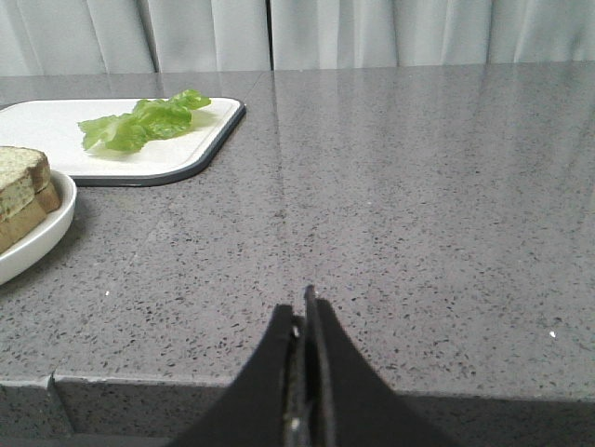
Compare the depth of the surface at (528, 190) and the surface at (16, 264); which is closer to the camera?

surface at (16, 264)

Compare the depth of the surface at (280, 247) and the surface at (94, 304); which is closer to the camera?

surface at (94, 304)

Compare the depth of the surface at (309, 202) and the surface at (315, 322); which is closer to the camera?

surface at (315, 322)

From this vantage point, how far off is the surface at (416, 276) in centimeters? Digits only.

25.3

